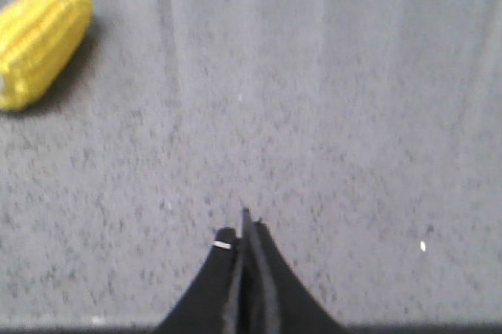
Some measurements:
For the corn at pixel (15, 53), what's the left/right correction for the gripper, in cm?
13.0 cm to the left

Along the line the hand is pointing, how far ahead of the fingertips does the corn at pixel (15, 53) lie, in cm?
17.2 cm

